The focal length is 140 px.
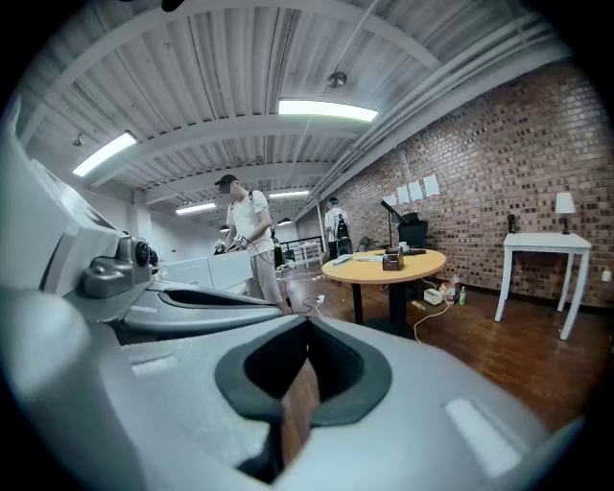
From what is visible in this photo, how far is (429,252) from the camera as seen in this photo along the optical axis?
1.027 m

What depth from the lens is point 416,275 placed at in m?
0.656

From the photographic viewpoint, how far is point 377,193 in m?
2.875

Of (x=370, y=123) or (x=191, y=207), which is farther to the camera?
(x=191, y=207)

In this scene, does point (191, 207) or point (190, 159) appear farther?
point (191, 207)

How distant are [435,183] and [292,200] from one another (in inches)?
182.03

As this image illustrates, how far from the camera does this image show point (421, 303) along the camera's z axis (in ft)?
4.923

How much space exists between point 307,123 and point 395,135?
1637 millimetres

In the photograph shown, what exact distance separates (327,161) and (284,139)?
5.200ft

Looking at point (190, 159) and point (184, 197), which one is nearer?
point (190, 159)

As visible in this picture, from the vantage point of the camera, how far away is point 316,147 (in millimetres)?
2985

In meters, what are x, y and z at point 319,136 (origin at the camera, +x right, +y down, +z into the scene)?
(0.239, -2.234, 2.603)

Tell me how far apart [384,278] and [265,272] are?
120.1cm

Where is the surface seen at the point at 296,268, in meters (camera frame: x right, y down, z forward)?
(-0.396, 0.858, 4.922)

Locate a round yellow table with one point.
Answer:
(380, 267)

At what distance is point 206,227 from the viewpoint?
5112 mm

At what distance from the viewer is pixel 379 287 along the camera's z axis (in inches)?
92.87

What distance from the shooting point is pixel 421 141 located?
1636 millimetres
